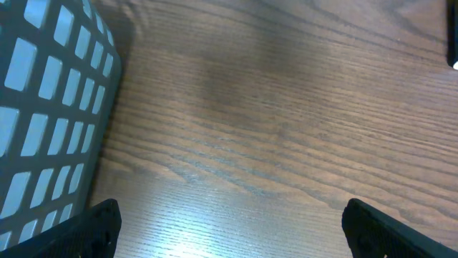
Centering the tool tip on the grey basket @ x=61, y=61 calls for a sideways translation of 10.9 centimetres left.
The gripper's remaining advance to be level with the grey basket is 8.2 centimetres.
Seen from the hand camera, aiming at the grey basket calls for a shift up.
